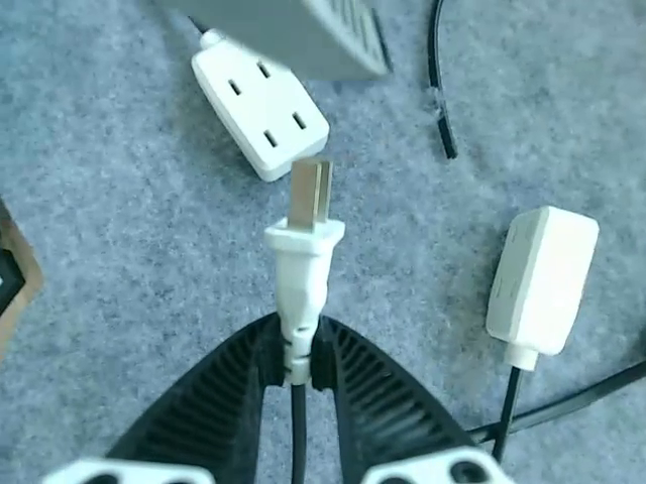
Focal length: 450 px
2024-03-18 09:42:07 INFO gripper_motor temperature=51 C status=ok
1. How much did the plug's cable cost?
Can't tell from the photo.
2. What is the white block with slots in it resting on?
It is resting on a mottled blue-grey surface.
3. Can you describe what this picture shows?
A black gripper holds a white two-prong plug above a mottled blue-grey surface, with white power outlets and black cables around it.
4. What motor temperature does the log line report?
The log line reports a motor temperature of 51 C.
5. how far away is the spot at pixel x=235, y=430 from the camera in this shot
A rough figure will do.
85 millimeters.
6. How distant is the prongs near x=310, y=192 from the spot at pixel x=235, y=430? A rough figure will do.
53 millimeters.
